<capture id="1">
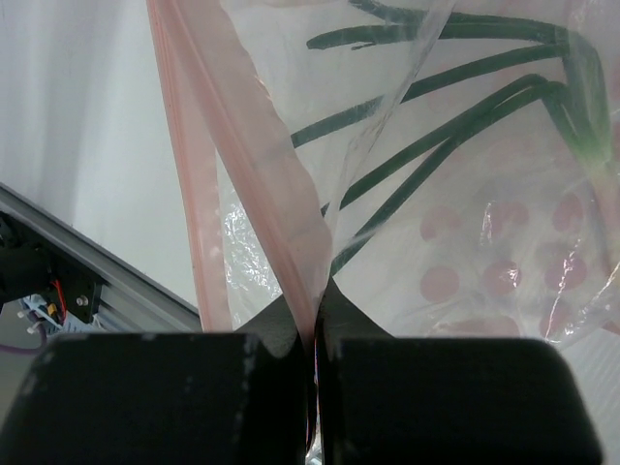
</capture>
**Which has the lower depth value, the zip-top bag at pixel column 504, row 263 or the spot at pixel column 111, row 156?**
zip-top bag at pixel column 504, row 263

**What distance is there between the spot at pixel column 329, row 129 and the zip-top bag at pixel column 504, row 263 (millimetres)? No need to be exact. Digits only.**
182

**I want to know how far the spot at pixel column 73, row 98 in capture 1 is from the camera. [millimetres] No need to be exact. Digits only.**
436

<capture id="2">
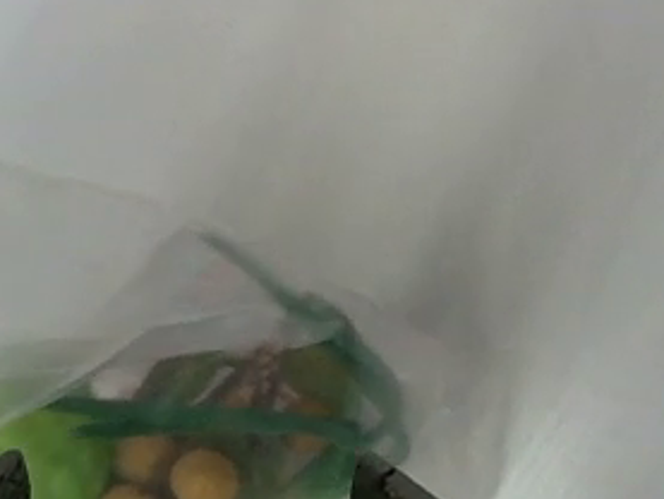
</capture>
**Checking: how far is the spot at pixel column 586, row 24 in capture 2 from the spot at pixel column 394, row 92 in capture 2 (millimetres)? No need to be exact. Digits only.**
94

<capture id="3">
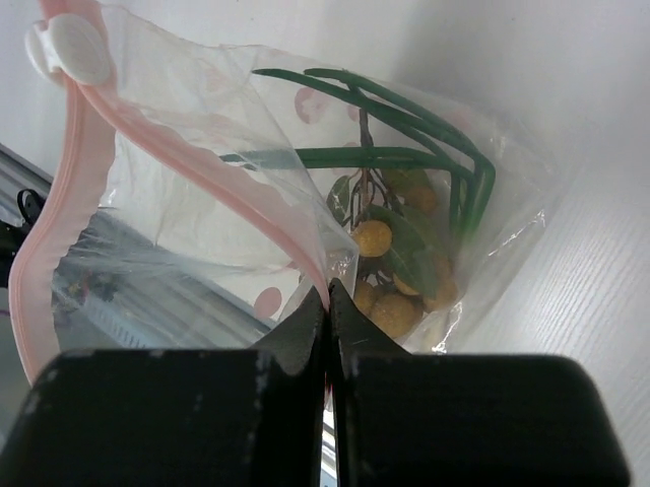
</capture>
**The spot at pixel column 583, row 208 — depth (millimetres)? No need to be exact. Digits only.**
296

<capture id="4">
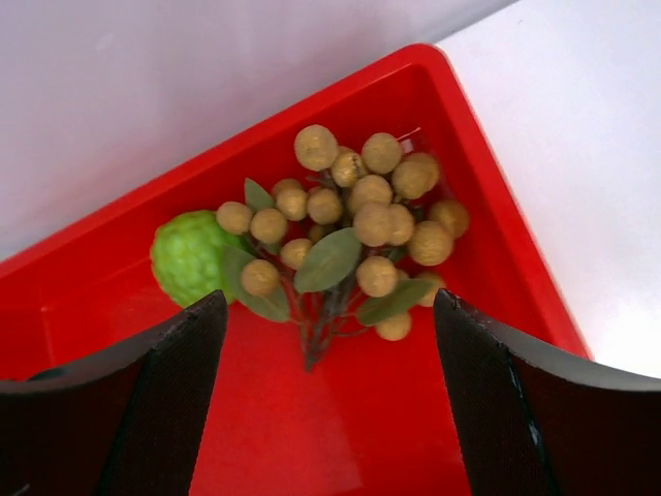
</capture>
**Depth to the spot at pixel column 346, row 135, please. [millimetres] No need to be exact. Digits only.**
279

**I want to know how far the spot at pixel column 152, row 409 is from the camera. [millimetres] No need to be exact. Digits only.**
88

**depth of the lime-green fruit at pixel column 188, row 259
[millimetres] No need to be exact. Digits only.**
268

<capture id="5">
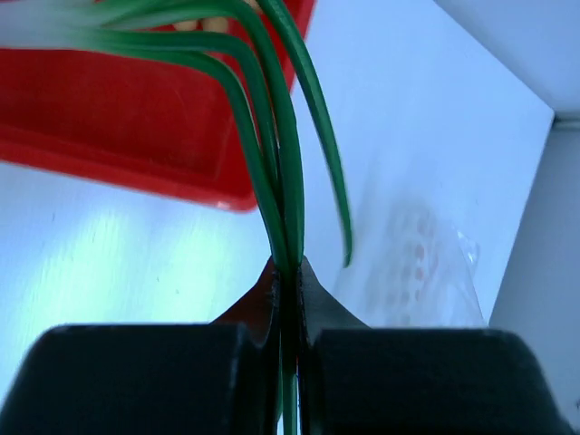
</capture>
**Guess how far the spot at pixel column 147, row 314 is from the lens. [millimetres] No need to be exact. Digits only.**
354

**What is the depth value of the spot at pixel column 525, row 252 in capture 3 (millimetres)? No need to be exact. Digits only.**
321

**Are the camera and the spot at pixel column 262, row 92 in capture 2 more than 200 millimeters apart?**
Yes.

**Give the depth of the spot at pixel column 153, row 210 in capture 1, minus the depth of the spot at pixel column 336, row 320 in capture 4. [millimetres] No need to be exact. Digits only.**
128

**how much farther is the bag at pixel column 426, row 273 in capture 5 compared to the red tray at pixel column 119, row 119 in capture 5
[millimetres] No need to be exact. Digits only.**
277

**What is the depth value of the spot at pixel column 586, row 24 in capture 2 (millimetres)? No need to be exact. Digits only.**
458

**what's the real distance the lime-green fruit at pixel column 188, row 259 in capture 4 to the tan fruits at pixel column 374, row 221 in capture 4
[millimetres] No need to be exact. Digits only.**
131

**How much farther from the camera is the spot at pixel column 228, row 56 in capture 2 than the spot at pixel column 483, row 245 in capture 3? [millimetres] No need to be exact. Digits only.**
174

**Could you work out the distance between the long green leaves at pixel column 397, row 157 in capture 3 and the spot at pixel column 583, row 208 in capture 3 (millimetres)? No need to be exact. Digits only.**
160

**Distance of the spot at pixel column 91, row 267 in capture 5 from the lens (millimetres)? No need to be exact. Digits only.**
319

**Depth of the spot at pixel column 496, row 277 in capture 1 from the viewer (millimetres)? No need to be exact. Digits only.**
291

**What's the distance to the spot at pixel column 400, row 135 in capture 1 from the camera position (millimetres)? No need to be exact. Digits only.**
305

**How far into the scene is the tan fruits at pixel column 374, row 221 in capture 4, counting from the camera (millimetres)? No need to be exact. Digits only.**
218

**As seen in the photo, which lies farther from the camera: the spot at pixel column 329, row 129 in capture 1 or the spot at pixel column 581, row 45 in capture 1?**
spot at pixel column 329, row 129 in capture 1

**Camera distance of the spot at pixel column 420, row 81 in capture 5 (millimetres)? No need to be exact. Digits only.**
489

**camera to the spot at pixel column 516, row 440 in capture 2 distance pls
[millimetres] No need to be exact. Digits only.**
426

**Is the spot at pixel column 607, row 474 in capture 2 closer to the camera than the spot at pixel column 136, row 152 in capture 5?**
No.

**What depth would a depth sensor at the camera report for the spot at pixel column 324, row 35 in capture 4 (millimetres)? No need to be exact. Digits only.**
279

